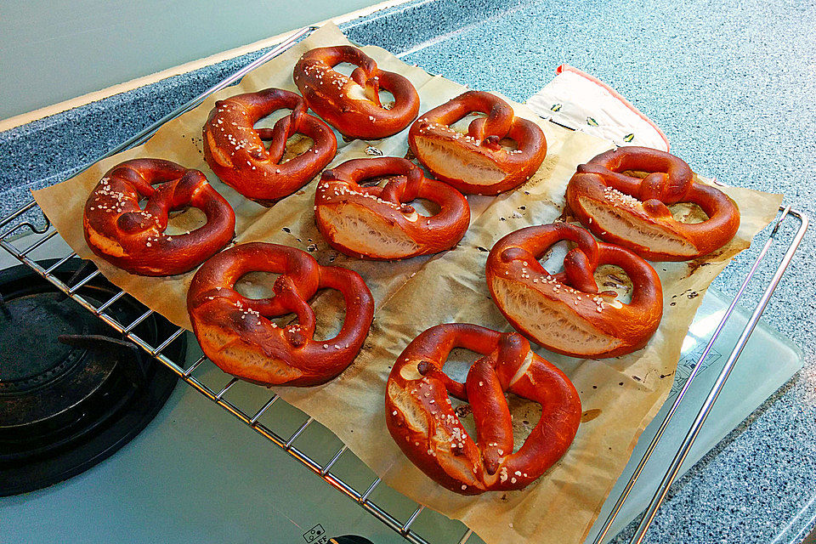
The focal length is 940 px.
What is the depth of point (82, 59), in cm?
72.8
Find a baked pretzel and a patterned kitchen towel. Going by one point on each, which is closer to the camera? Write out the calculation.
Baked pretzel: pixel (489, 406), depth ~ 56.0 cm
Patterned kitchen towel: pixel (595, 110), depth ~ 81.8 cm
Compare the depths: 56.0 < 81.8
Closer: baked pretzel
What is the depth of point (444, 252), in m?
0.676
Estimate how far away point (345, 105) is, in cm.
73.5
